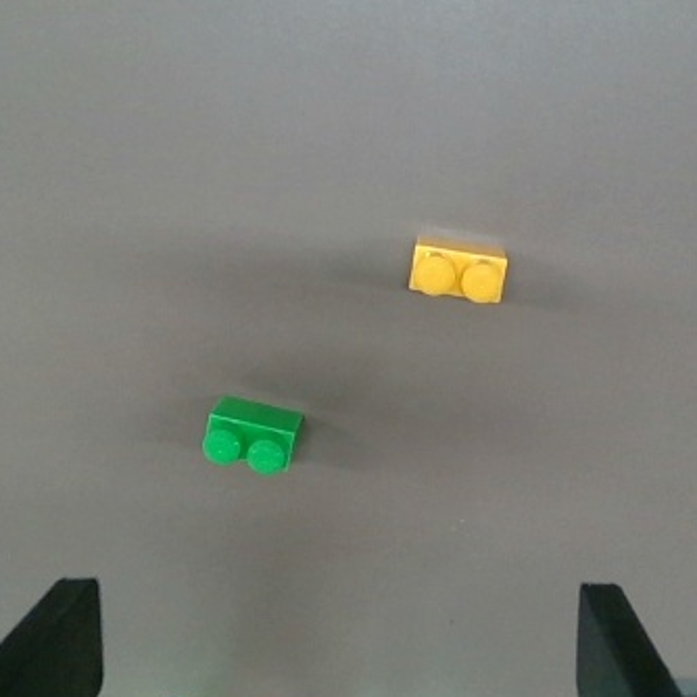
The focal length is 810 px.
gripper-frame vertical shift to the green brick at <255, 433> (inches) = down 2.9
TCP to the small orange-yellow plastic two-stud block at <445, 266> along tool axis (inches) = 15.2
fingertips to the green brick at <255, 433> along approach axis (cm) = 41.5
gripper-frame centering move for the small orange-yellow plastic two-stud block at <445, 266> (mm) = right 44 and up 48
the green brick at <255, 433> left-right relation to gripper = left
